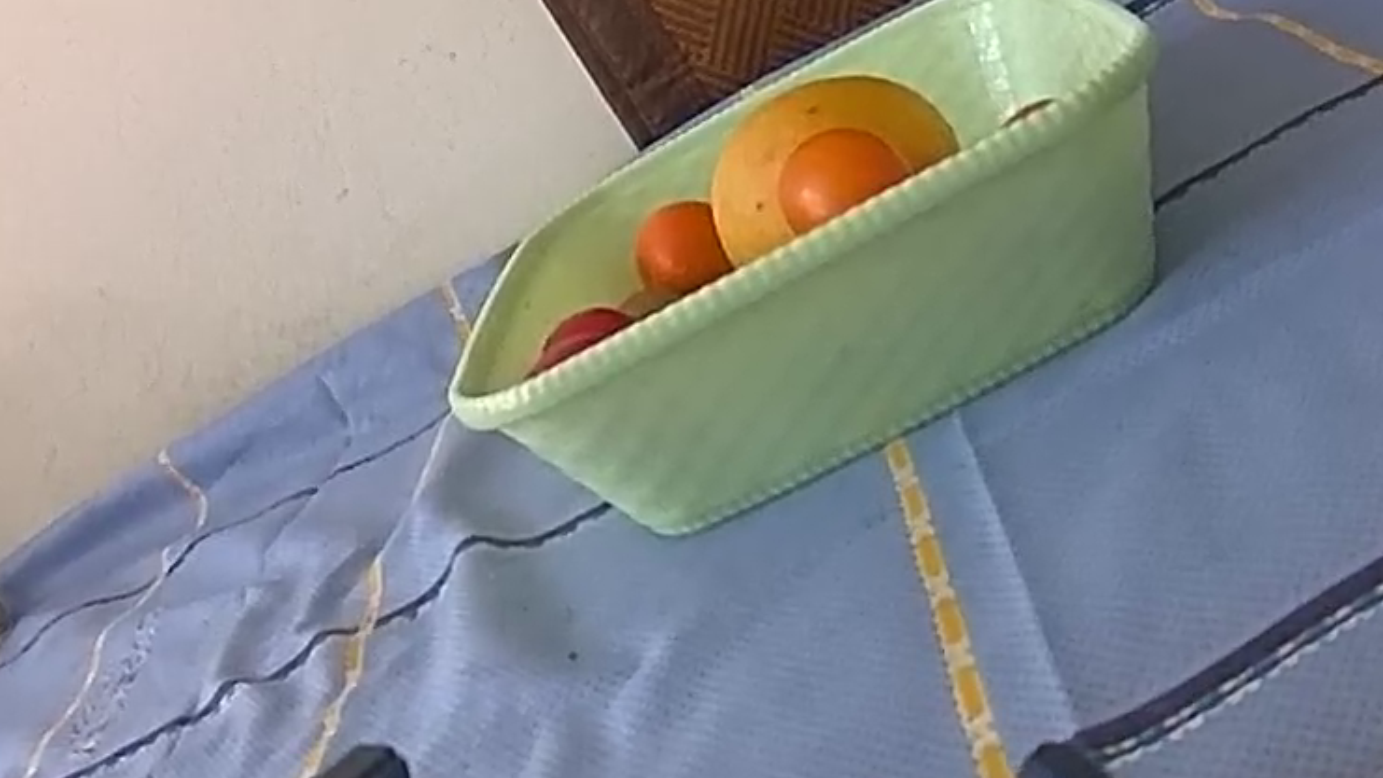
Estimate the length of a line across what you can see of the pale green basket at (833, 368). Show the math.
True size ≈ 15.2 cm
Opposite edges: (501, 436), (1149, 89)
Size in pixels = √((1149 − 501)² + (436 − 89)²) = 735 px
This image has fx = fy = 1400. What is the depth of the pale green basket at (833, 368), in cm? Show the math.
Distance from the camera = focal length × true size / size in pixels = 1400 × 15.2 / 735 = 29.0 cm
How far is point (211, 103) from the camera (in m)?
0.564
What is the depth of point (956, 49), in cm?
39.8
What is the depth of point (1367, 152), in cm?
28.8
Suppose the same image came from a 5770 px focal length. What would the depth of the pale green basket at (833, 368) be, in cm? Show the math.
Distance from the camera = focal length × true size / size in pixels = 5770 × 15.2 / 735 = 119.3 cm
